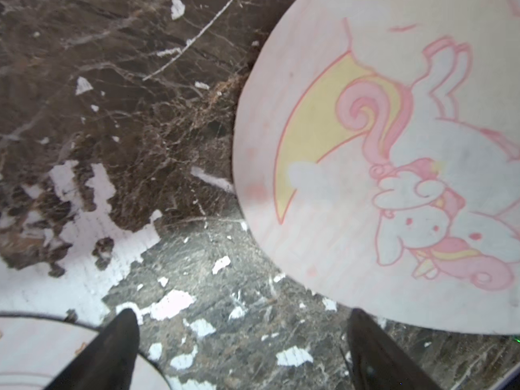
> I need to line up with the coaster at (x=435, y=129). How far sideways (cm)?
right 8.1
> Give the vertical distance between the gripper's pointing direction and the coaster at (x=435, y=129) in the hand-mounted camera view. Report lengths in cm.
up 5.0
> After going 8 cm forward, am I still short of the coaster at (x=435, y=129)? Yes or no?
no
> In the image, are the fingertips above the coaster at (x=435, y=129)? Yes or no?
no
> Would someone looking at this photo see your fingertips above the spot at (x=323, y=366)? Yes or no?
yes
